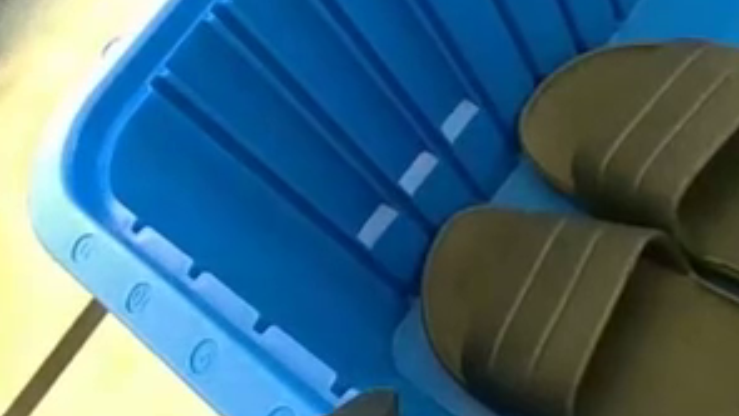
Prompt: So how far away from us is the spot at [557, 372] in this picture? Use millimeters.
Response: 306 millimeters

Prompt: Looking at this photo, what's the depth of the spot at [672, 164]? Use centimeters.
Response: 32.0 centimeters

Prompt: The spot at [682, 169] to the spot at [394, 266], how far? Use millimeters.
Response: 146 millimeters

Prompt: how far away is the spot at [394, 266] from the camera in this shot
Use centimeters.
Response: 39.6 centimeters

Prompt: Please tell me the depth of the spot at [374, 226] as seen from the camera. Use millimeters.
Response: 380 millimeters

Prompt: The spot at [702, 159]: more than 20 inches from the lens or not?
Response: no

